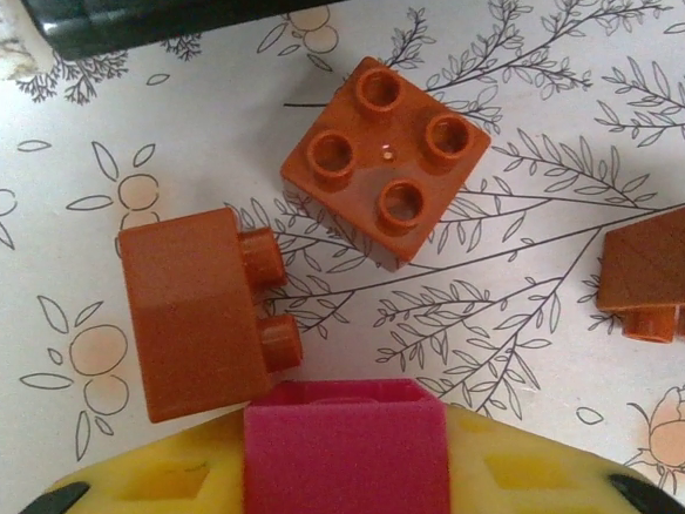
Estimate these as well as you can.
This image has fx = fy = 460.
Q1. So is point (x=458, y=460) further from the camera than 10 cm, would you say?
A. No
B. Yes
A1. A

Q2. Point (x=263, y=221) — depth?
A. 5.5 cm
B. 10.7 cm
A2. B

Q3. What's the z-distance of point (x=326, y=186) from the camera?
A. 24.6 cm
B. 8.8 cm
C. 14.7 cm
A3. B

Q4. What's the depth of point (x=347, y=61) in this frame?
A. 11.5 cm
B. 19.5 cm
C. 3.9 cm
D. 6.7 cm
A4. A

